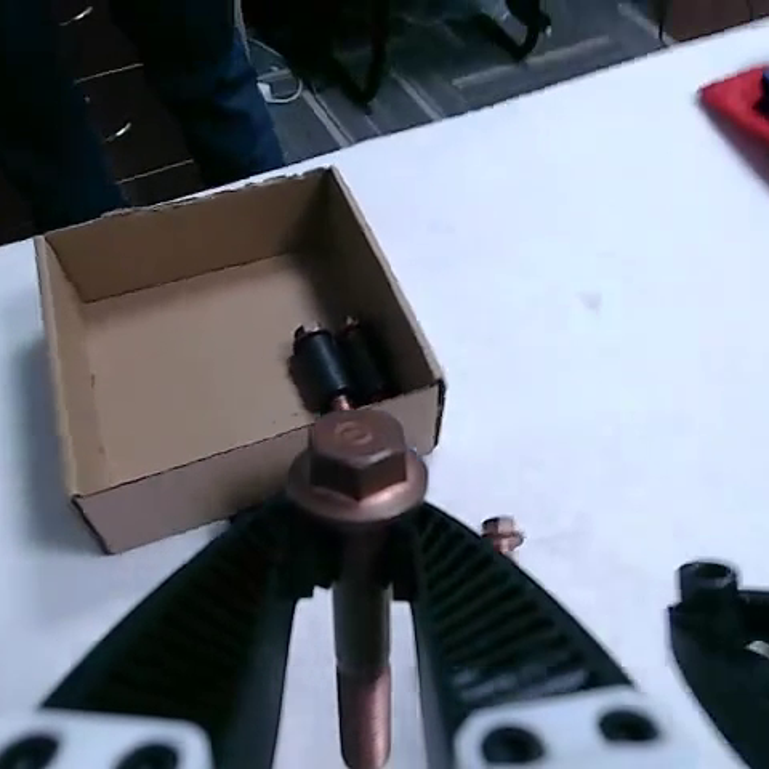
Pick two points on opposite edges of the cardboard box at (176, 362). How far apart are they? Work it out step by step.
Real span ≈ 16.0 cm
Edge pixels: (54, 402), (399, 291)
Span in pixels = √((399 − 54)² + (402 − 291)²) = 362 px
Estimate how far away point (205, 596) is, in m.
0.100
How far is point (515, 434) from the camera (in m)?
0.350
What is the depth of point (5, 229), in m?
1.341
